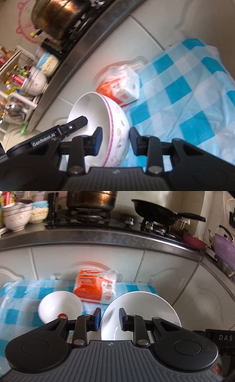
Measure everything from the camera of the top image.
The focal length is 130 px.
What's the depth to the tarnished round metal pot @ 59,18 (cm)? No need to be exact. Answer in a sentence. From where the picture was taken, the tarnished round metal pot @ 59,18 is about 45 cm away.
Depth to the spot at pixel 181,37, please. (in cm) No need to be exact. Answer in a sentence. Seen from the camera, the spot at pixel 181,37 lies at a depth of 35 cm.
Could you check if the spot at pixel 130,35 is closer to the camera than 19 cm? no
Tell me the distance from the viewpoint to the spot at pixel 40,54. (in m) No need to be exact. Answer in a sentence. The spot at pixel 40,54 has a depth from the camera of 0.65 m.
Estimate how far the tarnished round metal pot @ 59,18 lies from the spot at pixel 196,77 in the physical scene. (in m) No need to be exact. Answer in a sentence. The distance from the spot at pixel 196,77 to the tarnished round metal pot @ 59,18 is 0.53 m.
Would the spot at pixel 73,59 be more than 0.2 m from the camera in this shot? yes
